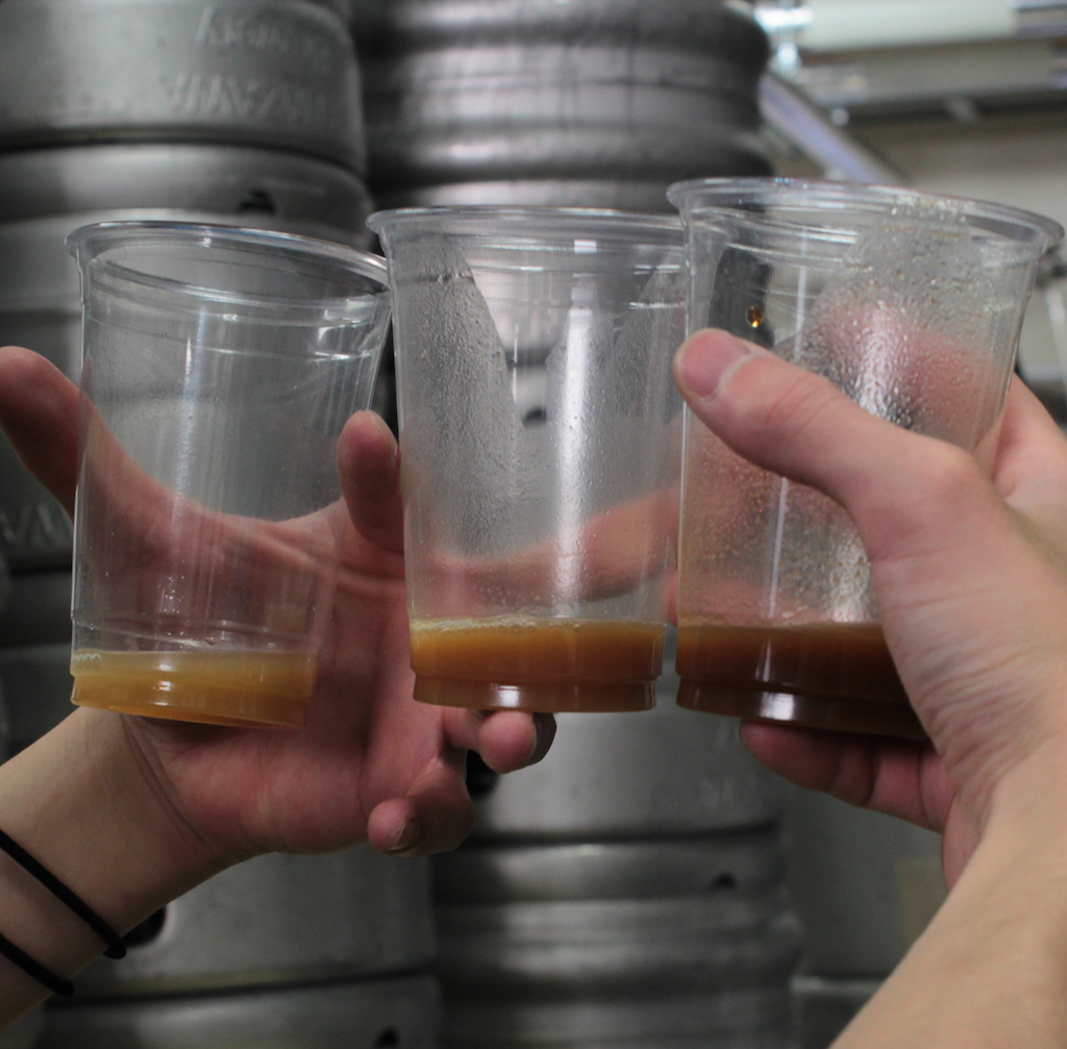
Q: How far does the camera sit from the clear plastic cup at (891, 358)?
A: 503 mm
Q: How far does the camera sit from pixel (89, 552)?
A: 558 mm
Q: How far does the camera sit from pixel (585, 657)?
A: 517 mm
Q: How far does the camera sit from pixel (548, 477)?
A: 518 mm
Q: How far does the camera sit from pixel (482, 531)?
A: 523 mm
